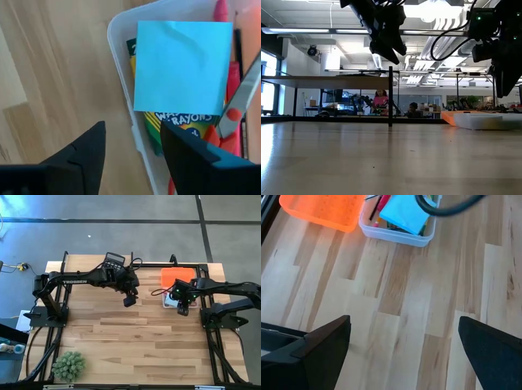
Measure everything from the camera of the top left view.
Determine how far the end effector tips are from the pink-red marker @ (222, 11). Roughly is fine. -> 14 cm
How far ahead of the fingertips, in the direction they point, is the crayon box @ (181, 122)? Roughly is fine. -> 4 cm
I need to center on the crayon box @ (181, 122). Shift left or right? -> Right
